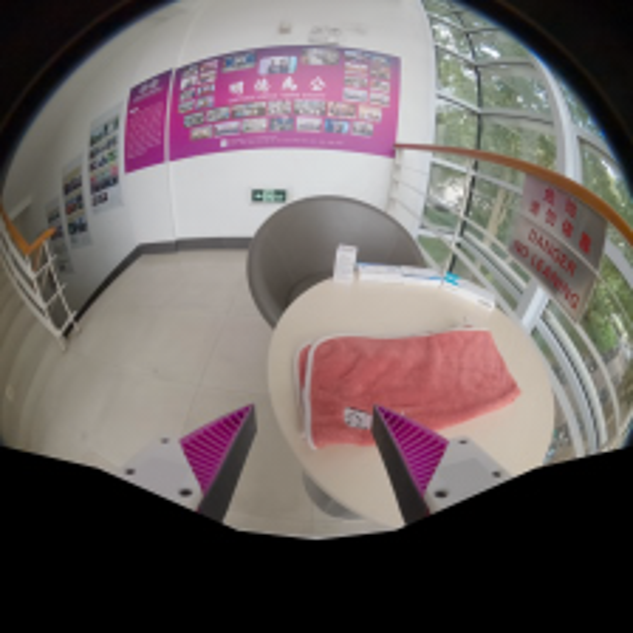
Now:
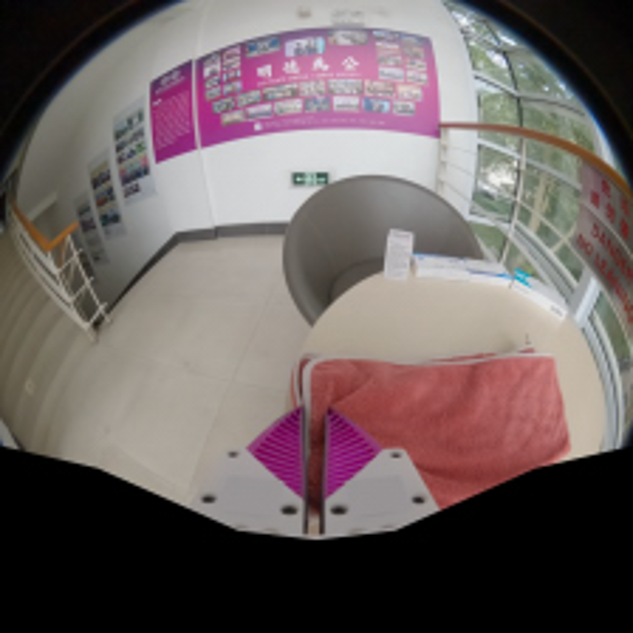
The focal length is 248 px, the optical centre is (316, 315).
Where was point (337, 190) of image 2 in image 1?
[296, 209]
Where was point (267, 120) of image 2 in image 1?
[233, 137]
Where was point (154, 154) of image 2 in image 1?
[124, 163]
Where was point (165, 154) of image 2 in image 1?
[134, 164]
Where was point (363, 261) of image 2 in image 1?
[316, 272]
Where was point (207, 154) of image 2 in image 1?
[174, 167]
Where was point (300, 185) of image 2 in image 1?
[259, 201]
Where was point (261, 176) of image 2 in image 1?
[223, 192]
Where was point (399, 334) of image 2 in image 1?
[346, 320]
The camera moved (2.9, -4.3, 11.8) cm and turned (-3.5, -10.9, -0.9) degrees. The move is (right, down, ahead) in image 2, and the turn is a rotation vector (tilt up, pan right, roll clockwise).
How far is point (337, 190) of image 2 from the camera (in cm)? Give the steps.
In image 1: (296, 209)
Lens distortion: too large to triangulate
Depth ≈ 91.7 cm
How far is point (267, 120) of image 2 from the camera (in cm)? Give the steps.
In image 1: (233, 137)
Lens distortion: too large to triangulate
Depth ≈ 161.6 cm
